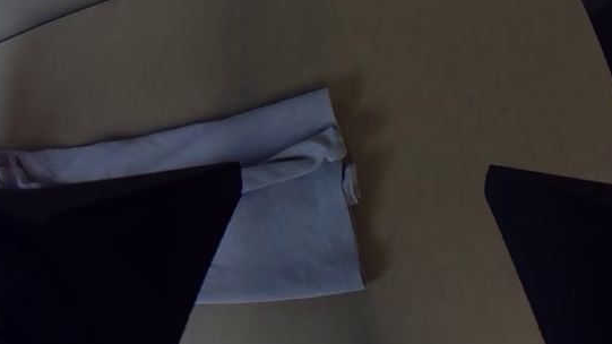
Query: What's the straight distance from the spot at pixel column 39, row 51 over to the spot at pixel column 291, row 266 in inches?
Result: Around 19.5in
Query: depth of the spot at pixel column 39, row 51 relative to the spot at pixel column 484, row 334, how much more
In inches, please.
Result: Around 6.3in
Query: Which of these is closer to the viewer: the spot at pixel column 394, row 13 or the spot at pixel column 188, row 217?
Result: The spot at pixel column 188, row 217
Query: The spot at pixel column 291, row 266: less than 30in from camera?
Result: Yes
